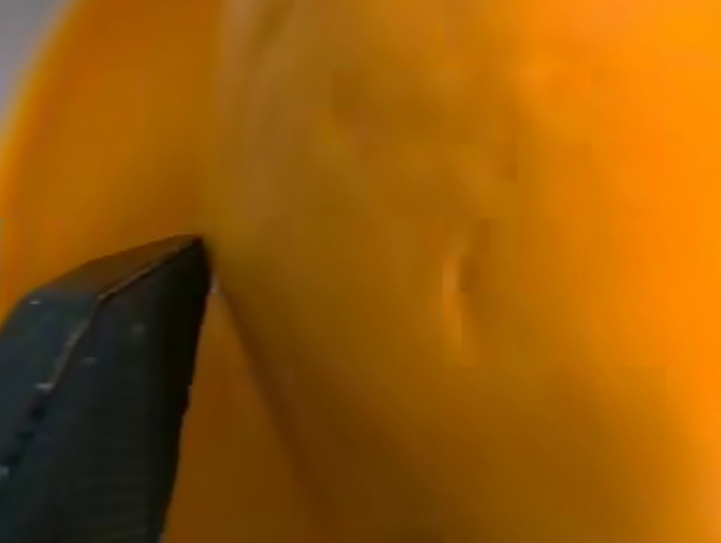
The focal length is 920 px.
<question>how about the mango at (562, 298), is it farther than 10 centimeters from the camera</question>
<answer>no</answer>
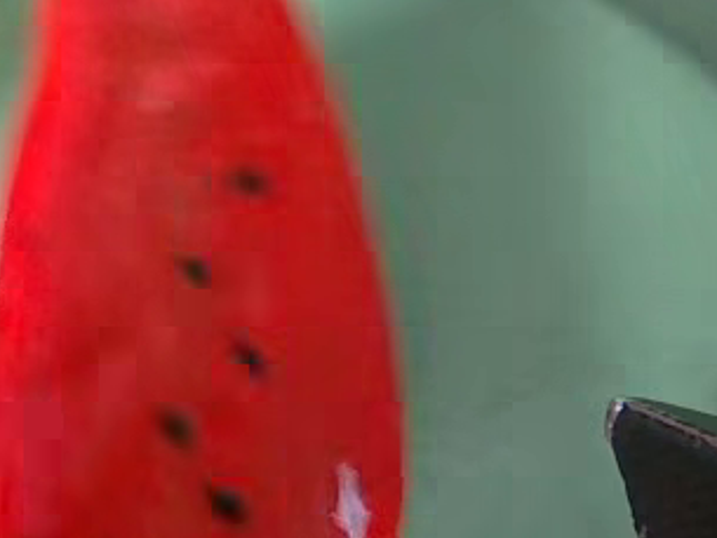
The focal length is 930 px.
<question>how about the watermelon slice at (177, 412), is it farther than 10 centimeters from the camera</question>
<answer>no</answer>
